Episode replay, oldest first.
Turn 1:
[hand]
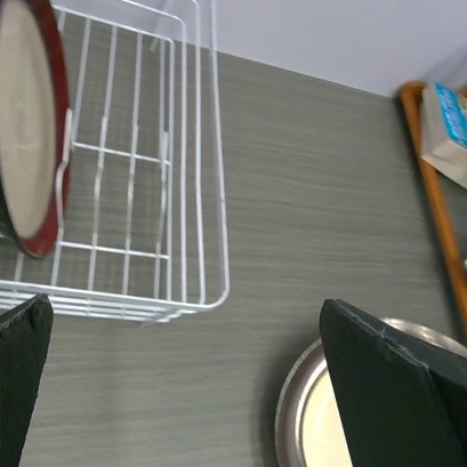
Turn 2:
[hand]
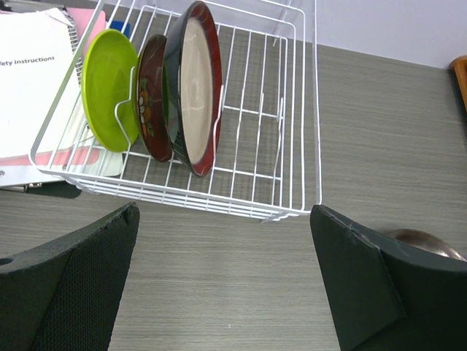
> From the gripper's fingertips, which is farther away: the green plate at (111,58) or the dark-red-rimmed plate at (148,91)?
green plate
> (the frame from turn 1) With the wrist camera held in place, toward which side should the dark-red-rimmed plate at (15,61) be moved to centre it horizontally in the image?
right
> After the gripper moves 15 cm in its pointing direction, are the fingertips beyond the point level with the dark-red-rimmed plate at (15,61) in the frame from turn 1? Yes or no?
No
